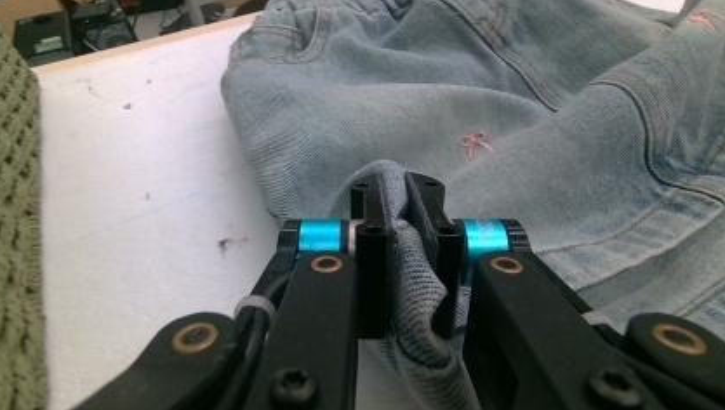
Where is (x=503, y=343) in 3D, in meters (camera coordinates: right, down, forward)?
(0.023, 0.023, 0.063)

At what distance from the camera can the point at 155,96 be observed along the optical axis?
262 mm

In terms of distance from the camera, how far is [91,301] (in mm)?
151

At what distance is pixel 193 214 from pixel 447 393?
145mm

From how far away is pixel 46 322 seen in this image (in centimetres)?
14.5

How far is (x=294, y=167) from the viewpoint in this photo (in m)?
0.156

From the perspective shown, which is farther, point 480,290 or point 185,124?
point 185,124

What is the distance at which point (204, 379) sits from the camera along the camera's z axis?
5.0cm

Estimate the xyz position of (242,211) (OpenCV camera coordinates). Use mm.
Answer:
(-58, 3, 181)

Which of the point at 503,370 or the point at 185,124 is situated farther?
the point at 185,124

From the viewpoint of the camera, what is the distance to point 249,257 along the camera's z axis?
0.162m

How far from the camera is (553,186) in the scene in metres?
0.154

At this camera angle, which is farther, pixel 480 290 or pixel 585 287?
pixel 585 287

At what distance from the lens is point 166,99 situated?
257mm

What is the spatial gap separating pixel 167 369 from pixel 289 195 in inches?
4.06

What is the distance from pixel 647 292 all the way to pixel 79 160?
0.277 m

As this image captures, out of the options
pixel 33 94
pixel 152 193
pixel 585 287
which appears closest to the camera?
pixel 585 287

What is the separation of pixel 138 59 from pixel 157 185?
0.169m

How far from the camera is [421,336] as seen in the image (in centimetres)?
8.1

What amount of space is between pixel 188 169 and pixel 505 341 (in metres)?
0.190

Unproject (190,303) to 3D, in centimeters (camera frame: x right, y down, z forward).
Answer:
(-6.8, 3.9, 14.8)

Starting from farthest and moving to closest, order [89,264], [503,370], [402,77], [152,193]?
[402,77] → [152,193] → [89,264] → [503,370]

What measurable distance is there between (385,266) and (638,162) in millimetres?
143
